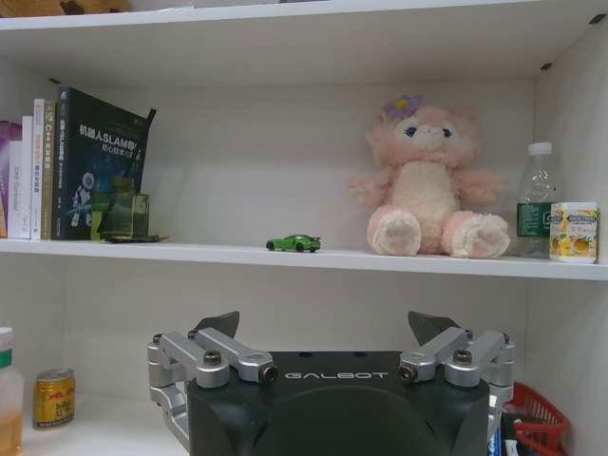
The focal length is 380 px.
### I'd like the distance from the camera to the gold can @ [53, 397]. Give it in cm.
66.9 centimetres.

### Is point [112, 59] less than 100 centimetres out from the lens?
Yes.

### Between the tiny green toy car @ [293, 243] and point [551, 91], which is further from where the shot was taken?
Point [551, 91].

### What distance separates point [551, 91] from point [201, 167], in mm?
650 millimetres.

